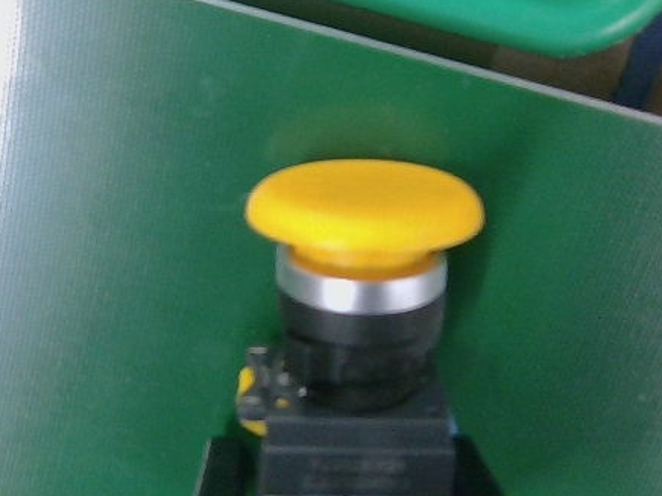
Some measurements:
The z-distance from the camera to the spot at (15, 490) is 15.3 cm.
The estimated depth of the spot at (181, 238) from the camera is 14.0 cm.
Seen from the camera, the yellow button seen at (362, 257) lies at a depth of 12.0 cm.
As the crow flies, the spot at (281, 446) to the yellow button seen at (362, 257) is 3.7 cm.
